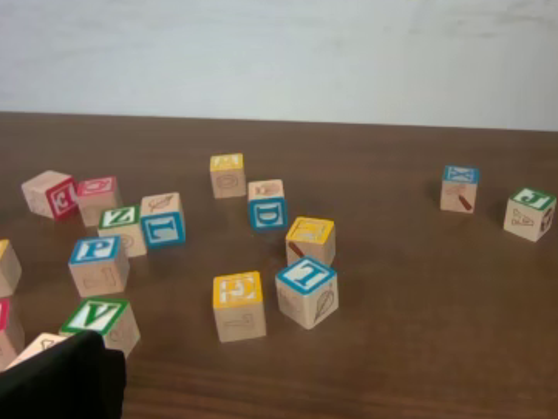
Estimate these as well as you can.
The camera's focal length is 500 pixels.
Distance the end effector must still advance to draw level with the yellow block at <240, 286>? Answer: 0.200 m
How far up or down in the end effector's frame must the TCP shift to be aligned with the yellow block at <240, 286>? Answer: Down: 0.131 m
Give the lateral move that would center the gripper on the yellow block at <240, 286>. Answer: Left: 0.077 m
